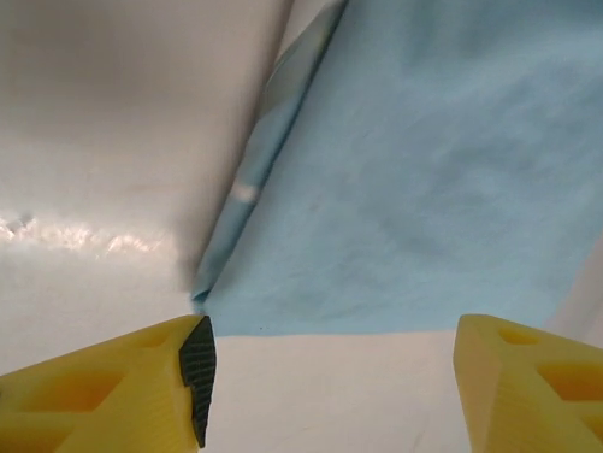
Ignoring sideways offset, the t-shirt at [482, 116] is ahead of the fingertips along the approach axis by 9.1 centimetres.
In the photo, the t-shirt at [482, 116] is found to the right of the gripper.
